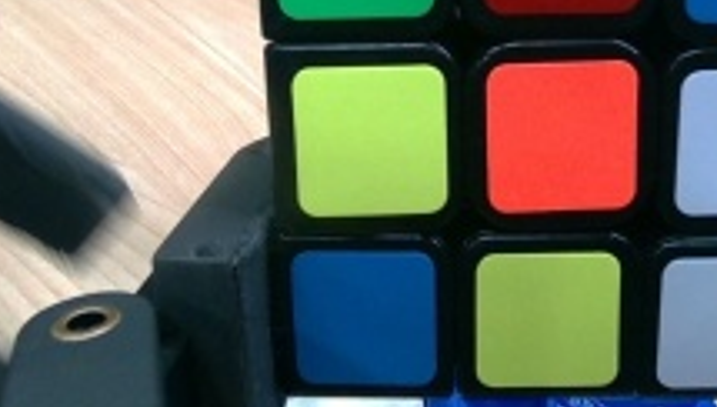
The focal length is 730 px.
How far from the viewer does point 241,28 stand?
38.6 centimetres

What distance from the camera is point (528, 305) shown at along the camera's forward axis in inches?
2.96

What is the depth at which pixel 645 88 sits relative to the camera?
2.59 inches

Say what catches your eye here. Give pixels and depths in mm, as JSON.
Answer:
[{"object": "cube", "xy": [561, 115], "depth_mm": 68}]

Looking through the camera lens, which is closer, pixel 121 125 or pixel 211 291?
pixel 211 291

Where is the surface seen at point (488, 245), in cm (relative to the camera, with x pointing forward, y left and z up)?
(7.4, -1.3, -0.4)

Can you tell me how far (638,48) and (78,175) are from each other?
0.14m

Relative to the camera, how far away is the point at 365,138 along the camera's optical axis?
0.235 ft

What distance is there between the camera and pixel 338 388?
0.08 meters

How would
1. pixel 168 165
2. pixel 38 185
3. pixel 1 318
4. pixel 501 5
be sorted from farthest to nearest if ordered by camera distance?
pixel 168 165 > pixel 1 318 > pixel 38 185 > pixel 501 5

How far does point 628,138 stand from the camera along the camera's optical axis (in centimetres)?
6.8

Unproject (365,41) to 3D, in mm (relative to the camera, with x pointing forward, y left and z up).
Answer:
(69, -1, 16)

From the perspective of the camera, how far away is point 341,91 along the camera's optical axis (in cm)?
7.1

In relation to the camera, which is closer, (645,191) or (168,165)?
(645,191)

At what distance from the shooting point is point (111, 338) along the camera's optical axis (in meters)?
0.07

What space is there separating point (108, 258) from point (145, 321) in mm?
184

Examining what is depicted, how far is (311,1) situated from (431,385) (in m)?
0.04
